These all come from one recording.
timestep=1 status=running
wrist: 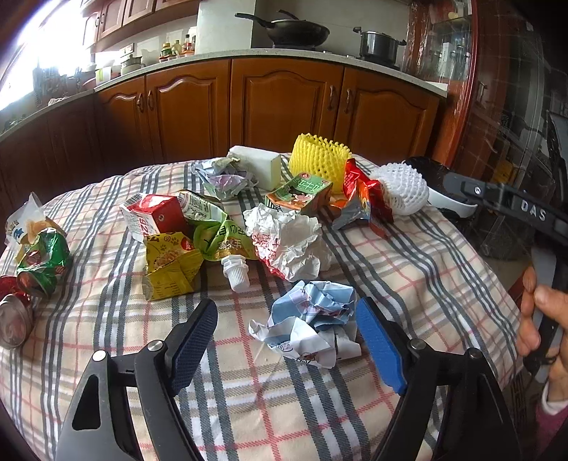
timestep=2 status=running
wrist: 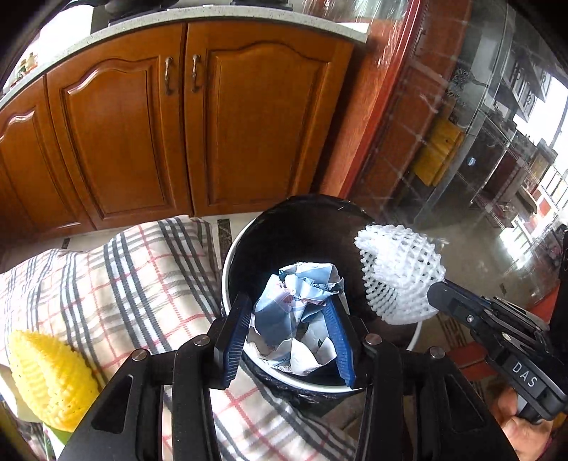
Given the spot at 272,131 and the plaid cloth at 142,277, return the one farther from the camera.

the spot at 272,131

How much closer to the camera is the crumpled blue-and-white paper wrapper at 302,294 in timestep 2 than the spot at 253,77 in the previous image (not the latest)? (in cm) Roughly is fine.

58 centimetres

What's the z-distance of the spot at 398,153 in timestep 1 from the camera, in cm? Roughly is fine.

84 centimetres

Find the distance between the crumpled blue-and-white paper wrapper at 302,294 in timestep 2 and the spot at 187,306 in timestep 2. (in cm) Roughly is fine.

12 centimetres

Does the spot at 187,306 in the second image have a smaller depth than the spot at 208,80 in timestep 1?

yes

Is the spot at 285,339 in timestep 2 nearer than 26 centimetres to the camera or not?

yes

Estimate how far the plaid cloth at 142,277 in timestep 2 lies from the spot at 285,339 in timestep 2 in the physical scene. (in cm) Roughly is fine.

15 centimetres

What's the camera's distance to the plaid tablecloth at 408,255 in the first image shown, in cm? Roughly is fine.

22 centimetres

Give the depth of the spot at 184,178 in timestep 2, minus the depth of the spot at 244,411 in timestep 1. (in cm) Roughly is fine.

48 centimetres

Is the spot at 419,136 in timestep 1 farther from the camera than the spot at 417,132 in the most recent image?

yes

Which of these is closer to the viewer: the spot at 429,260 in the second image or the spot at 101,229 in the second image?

the spot at 429,260 in the second image

